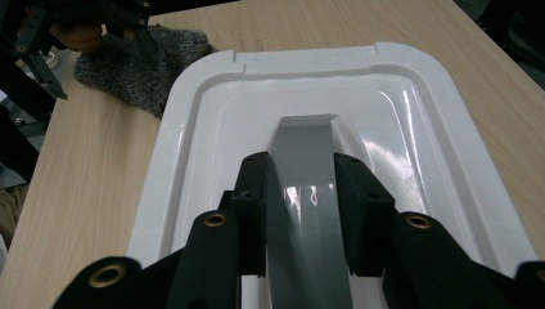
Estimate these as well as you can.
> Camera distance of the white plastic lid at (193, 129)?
16.0 cm
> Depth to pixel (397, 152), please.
14.2 cm
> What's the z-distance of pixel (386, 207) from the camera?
6.9 cm
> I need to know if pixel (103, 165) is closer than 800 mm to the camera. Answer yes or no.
yes
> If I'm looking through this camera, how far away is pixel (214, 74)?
17.4 cm
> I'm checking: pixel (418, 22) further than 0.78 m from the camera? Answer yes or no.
no
